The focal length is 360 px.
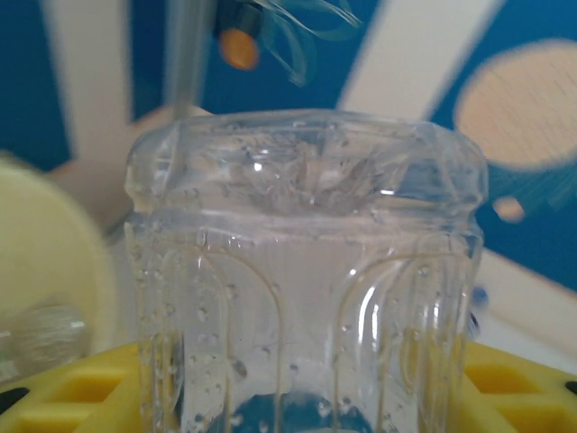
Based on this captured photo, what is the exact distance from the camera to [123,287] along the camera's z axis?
0.515m

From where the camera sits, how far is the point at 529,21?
41.8 cm

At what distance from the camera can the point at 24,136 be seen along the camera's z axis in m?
0.398

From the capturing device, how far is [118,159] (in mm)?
582

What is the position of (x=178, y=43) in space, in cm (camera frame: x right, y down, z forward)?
(-18.0, -28.0, 57.2)

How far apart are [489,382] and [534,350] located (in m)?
0.756

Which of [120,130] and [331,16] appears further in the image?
[120,130]

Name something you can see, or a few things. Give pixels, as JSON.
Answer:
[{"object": "clear bottle", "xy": [306, 271]}]

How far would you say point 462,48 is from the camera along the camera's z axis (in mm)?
459

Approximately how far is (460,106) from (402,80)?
0.294 feet

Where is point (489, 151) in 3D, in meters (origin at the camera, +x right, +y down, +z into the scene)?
(0.297, -0.096, 0.522)

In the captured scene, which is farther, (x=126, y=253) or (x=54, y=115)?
(x=126, y=253)

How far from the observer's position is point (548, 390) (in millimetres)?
61

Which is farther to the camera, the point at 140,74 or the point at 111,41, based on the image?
the point at 140,74

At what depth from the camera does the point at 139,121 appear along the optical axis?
0.587m

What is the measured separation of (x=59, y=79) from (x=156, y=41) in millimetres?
179

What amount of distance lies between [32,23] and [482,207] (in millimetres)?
643

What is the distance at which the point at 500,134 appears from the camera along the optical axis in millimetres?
503
